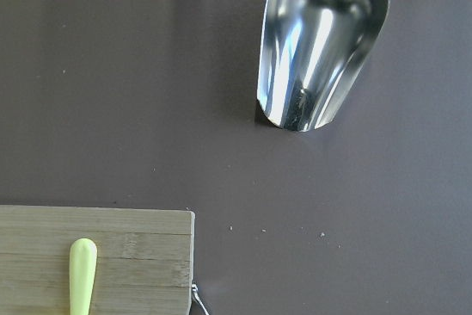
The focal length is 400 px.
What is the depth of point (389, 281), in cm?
34.9
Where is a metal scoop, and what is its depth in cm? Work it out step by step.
Location: (317, 42)
Endpoints: (259, 58), (361, 67)
Size in pixels = sqrt((361 - 259)**2 + (67 - 58)**2) = 102 px
True size ~ 8.5 cm
Depth = focal length * true size / size in pixels = 400 * 8.5 / 102 = 33.3 cm
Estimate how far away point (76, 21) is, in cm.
36.7
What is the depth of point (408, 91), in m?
0.35
